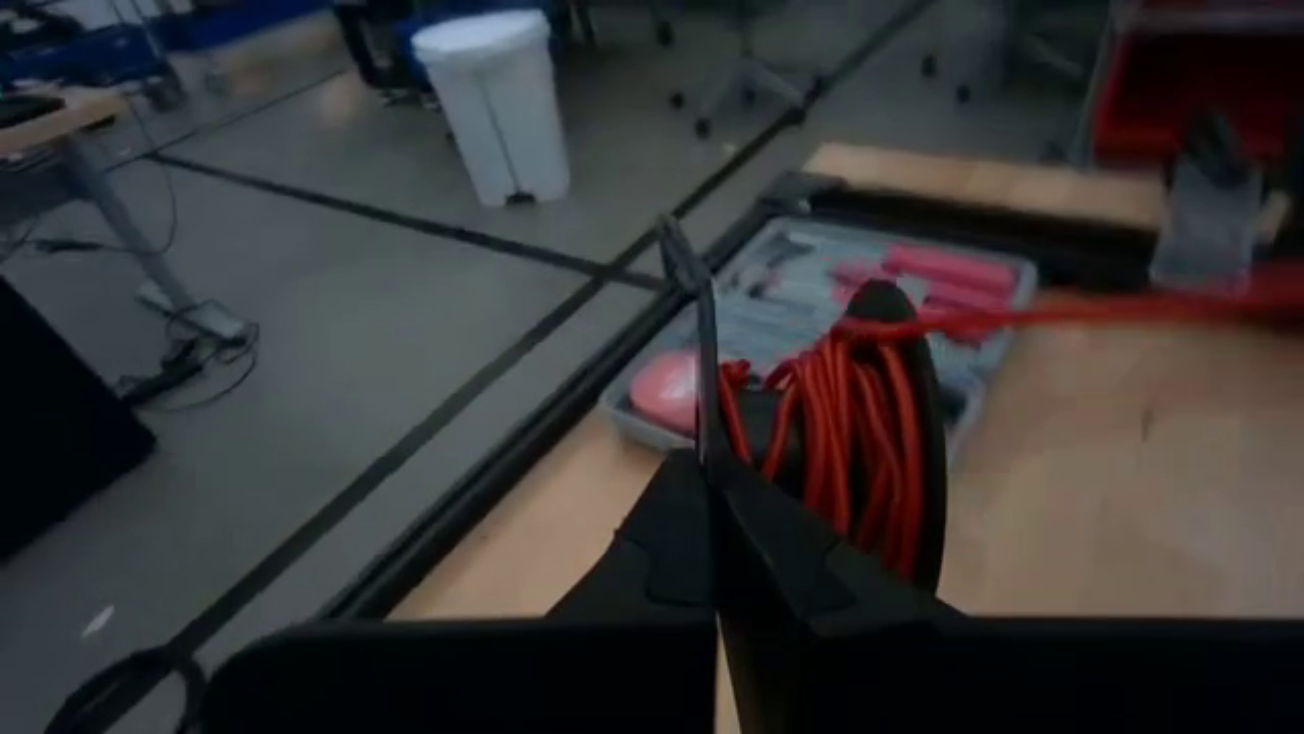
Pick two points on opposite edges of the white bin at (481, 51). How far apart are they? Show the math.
Real size ~ 37.9 cm
Edges: (447, 116), (554, 101)
Size in pixels = sqrt((554 - 447)**2 + (116 - 101)**2) = 108 px
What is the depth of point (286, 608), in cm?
131.0
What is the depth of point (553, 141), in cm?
240.4
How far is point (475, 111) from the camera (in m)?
2.28
